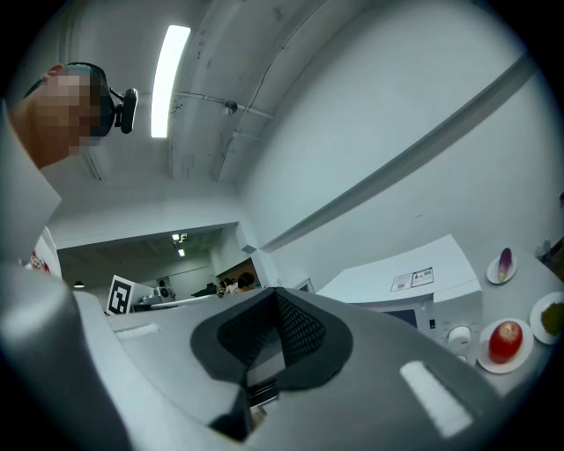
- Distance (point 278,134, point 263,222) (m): 1.36
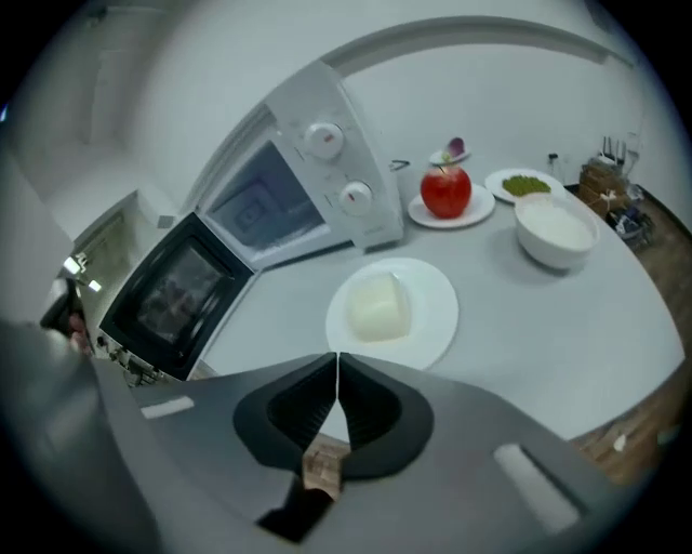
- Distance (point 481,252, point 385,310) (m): 0.15
